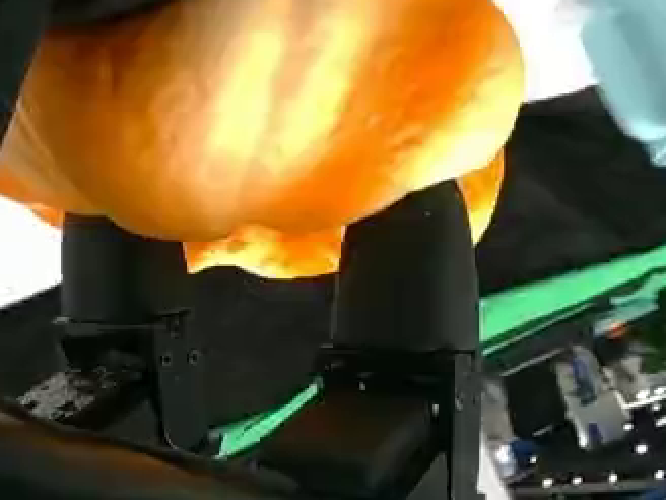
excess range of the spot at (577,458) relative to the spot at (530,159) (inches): 165.1
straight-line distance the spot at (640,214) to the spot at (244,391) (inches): 19.0
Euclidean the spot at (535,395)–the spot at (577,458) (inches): 59.7
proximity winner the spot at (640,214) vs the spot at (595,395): spot at (640,214)
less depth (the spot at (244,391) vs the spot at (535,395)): spot at (244,391)
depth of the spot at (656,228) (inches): 35.1
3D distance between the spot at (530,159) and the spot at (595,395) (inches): 177.2
